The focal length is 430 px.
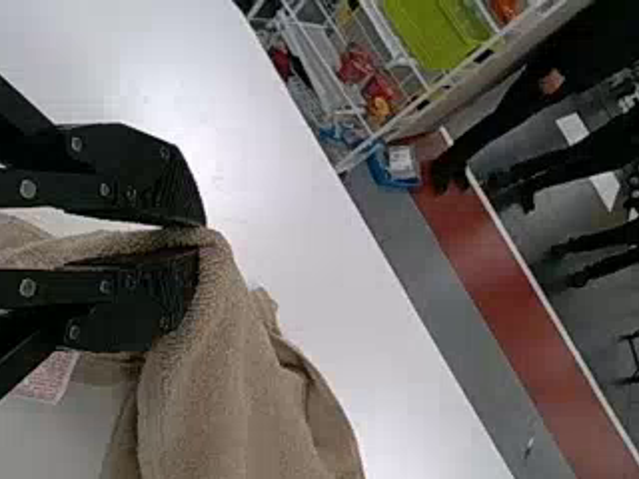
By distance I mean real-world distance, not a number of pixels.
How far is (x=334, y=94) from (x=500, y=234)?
1729 millimetres

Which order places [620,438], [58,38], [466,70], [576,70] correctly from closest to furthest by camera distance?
[58,38] → [466,70] → [576,70] → [620,438]

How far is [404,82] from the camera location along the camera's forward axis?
197.5cm

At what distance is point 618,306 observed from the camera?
3970mm

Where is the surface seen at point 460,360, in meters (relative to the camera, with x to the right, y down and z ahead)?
(0.677, 0.579, 2.025)

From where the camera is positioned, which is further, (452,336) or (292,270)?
(452,336)

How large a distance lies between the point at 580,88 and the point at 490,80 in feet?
1.558

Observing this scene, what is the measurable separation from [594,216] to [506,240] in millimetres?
2718

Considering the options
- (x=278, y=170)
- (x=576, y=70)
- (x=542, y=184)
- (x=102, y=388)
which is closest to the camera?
(x=102, y=388)

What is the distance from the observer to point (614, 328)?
361.3cm

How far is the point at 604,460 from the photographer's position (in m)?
2.503

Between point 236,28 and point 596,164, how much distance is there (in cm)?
305.3

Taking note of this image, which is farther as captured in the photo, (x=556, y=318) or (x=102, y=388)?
(x=556, y=318)

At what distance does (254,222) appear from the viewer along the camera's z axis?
1.633 ft

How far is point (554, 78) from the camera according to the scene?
80.70 inches

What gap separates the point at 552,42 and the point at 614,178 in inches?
223.26

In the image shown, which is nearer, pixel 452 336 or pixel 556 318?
pixel 452 336

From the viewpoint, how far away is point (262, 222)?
505 millimetres

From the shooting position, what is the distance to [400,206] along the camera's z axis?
226.8 centimetres

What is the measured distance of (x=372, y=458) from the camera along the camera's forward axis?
0.458 m

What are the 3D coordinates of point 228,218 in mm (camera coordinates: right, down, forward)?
(-97, -23, 478)

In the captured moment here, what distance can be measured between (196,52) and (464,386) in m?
1.871

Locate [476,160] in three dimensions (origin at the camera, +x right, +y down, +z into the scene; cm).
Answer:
(119.6, -60.1, 320.4)
